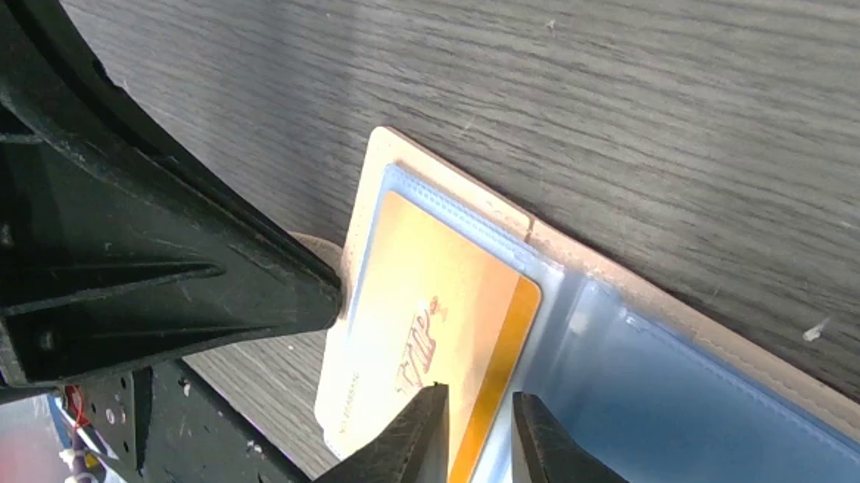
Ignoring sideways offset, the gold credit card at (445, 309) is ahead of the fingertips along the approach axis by 2.7 centimetres.
